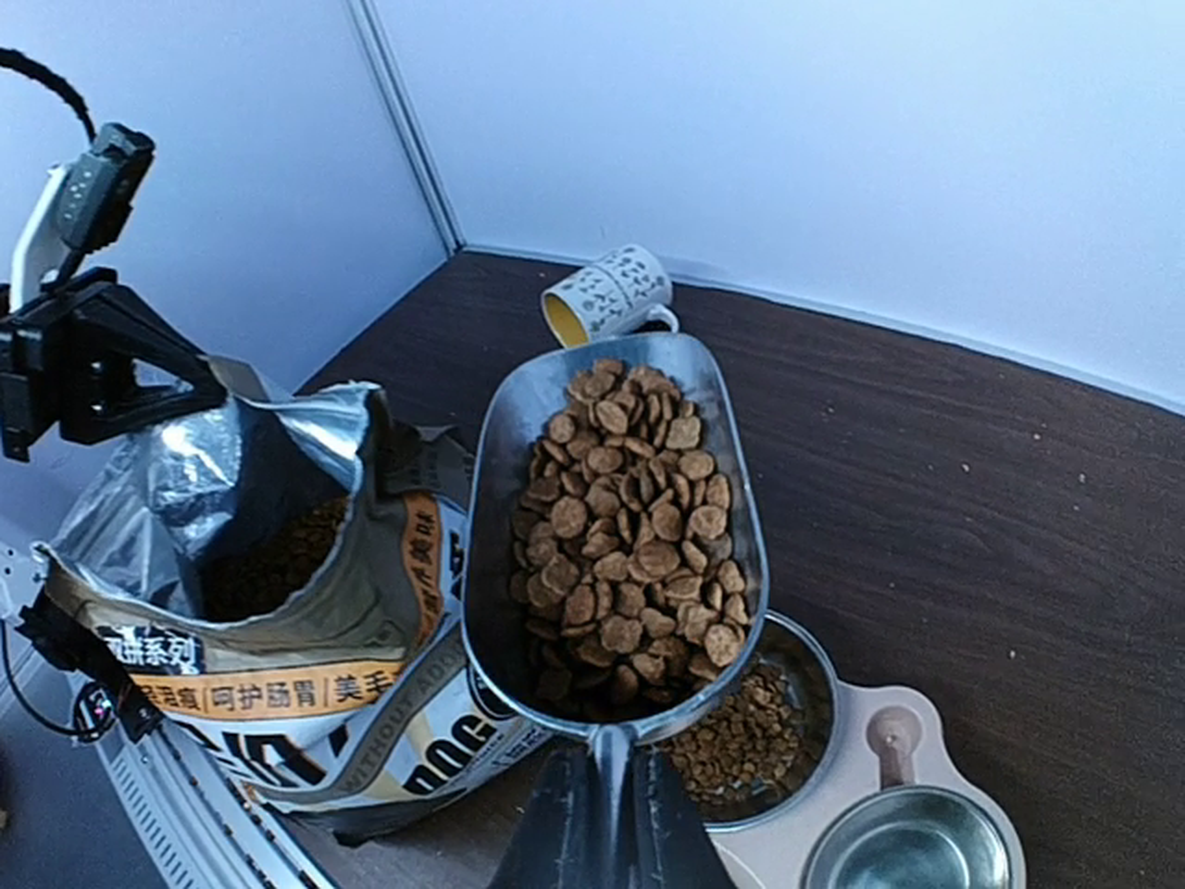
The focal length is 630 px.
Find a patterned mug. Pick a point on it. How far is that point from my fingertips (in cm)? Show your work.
Where the fingertips would meet: pixel (611, 776), depth ≈ 9.2 cm
Patterned mug: pixel (615, 295), depth ≈ 63.2 cm
Forward = object depth − fingertip depth = 63.2 − 9.2 = 54.0 cm
Right of the fingertips ≈ 1.3 cm
Down from the fingertips ≈ -20.2 cm
Total distance = √(forward² + right² + down²) = √(54.0² + 1.3² + (-20.2)²) = 57.7 cm
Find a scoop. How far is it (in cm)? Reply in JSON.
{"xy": [528, 397], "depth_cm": 16.2}
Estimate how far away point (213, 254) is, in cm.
67.9
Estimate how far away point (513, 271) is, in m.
0.866
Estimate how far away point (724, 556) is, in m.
0.131
